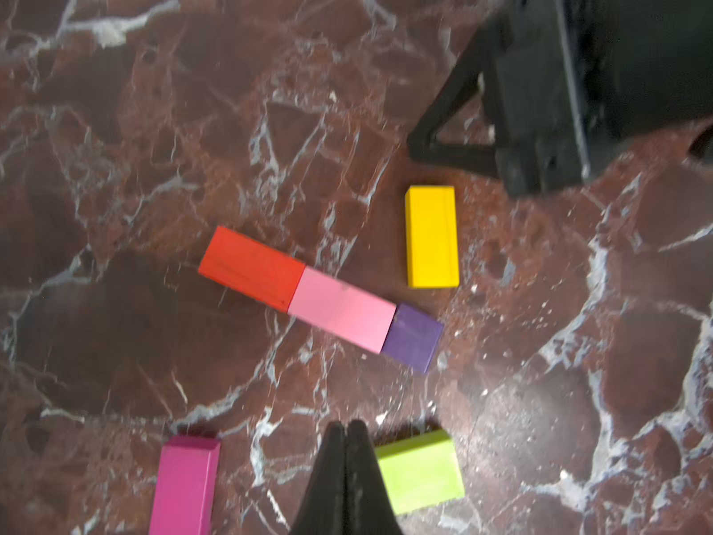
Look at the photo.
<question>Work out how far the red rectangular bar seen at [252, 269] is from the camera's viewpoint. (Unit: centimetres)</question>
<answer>Approximately 18.0 centimetres.</answer>
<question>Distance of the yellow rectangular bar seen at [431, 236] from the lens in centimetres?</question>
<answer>Approximately 19.0 centimetres.</answer>
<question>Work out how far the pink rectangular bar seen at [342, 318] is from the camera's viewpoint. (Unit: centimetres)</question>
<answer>Approximately 18.0 centimetres.</answer>
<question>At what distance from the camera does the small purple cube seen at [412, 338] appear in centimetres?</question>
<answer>Approximately 18.1 centimetres.</answer>
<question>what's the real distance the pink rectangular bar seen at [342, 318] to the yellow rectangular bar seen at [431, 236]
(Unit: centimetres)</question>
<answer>Approximately 7.3 centimetres.</answer>
